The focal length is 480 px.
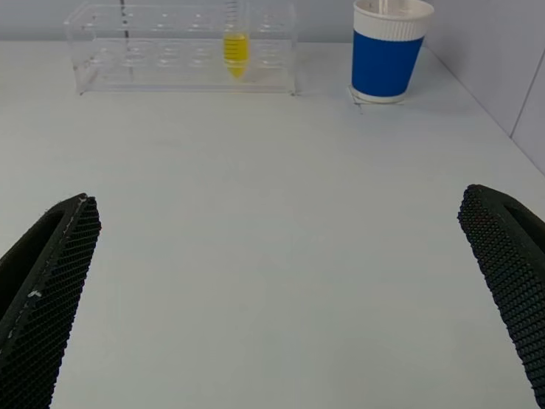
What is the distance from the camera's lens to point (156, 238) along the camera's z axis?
0.325 meters

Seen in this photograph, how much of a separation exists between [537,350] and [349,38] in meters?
0.654

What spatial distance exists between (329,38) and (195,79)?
0.247 metres

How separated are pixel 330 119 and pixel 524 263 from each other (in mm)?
397

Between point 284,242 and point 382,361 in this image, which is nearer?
point 382,361

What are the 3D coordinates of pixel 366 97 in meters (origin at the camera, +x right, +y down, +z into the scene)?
(0.098, -0.112, 0.518)

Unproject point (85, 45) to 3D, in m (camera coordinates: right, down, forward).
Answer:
(-0.204, -0.174, 0.519)

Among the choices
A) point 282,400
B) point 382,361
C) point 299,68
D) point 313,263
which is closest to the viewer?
point 282,400

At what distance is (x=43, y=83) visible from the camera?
1.744 feet

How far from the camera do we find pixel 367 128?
0.472 meters

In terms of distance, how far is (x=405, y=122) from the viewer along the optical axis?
48.7 centimetres

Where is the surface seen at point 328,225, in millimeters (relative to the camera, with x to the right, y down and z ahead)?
(39, 15, 347)

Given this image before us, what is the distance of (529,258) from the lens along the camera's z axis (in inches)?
3.82

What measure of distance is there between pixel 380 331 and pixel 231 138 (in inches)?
9.40

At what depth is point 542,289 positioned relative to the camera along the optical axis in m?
0.092

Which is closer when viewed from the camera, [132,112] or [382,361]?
[382,361]

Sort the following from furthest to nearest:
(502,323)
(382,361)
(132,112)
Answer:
(132,112)
(502,323)
(382,361)

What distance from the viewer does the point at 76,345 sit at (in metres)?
0.252

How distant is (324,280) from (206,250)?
80 millimetres

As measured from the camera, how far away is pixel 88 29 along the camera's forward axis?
532mm

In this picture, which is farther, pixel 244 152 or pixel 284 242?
pixel 244 152

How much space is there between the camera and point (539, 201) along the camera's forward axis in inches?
15.18

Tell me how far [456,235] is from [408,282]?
6.5 centimetres
